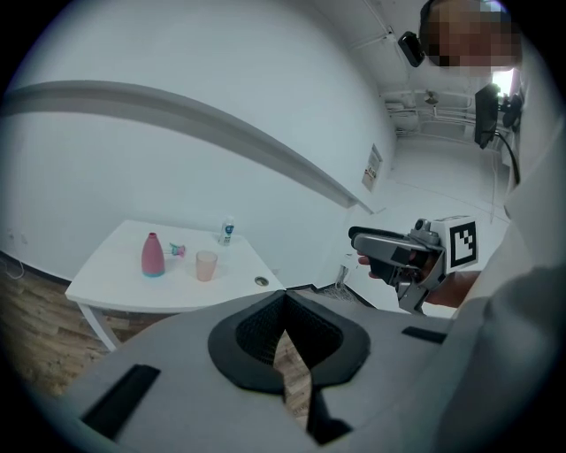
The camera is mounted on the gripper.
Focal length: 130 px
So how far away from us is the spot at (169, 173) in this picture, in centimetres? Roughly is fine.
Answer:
63 centimetres
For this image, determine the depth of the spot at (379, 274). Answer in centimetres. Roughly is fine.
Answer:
19 centimetres
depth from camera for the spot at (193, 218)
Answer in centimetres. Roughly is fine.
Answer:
80 centimetres
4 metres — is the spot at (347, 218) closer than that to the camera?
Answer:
Yes
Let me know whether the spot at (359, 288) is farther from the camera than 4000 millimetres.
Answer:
No
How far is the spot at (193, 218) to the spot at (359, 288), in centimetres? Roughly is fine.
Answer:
255 centimetres
